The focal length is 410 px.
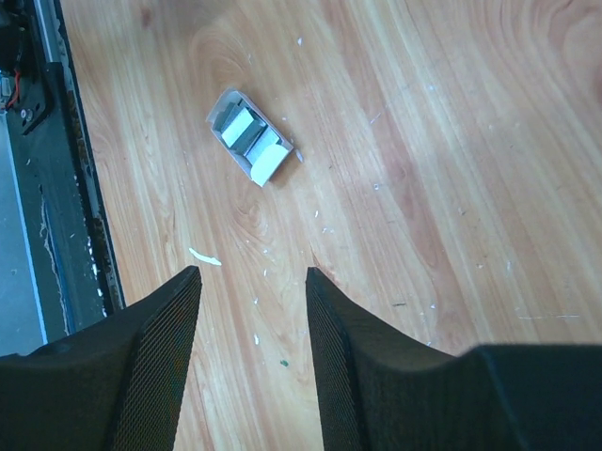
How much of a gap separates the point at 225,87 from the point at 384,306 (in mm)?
182

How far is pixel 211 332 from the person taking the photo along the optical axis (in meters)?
0.295

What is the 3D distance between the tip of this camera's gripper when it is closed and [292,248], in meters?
0.109

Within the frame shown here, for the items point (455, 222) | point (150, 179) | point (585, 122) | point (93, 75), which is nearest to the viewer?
point (585, 122)

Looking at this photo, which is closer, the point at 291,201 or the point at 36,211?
the point at 291,201

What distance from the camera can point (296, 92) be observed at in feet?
0.826

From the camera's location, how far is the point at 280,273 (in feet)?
0.857

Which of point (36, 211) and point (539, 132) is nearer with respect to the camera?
point (539, 132)

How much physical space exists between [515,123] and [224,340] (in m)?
0.223

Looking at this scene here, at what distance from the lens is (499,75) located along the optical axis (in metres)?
0.194

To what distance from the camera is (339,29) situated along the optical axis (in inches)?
9.27

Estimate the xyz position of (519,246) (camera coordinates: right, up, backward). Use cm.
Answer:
(9.9, -1.0, -19.1)

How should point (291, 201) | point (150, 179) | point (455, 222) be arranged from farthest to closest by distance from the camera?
point (150, 179), point (291, 201), point (455, 222)

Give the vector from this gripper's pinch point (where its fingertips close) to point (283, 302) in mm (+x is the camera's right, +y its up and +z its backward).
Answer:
(7, -31, -112)

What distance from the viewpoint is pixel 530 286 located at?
19.0 centimetres

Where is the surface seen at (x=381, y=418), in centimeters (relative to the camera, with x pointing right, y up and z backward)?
(1.0, -2.5, -5.4)

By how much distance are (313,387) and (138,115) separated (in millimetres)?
258

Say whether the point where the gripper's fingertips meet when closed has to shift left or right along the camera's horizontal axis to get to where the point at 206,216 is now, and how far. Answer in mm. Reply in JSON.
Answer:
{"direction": "left", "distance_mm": 52}

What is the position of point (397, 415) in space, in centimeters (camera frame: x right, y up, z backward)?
(1.2, -2.4, -5.2)

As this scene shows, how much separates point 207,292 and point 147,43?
213mm

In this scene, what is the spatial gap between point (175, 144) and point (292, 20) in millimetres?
128

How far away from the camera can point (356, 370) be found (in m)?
0.062

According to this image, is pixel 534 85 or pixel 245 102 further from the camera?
pixel 245 102

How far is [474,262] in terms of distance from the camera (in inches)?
7.94

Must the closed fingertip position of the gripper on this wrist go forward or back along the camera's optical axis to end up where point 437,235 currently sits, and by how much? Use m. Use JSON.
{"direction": "forward", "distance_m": 0.062}

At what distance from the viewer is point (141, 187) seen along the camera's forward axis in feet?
1.100

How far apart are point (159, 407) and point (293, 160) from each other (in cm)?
18.7
